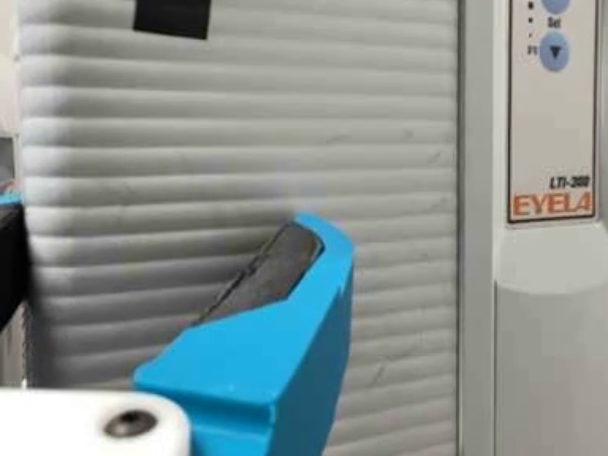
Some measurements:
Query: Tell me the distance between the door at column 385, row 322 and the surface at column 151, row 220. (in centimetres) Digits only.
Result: 6.9
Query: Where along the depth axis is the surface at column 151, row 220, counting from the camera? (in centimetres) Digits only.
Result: 14.0
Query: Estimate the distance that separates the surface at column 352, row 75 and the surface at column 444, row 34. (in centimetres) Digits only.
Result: 2.8
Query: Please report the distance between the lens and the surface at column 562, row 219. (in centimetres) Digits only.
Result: 19.6
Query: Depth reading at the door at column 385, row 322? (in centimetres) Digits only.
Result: 18.1
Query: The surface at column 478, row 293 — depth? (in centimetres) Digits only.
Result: 18.8
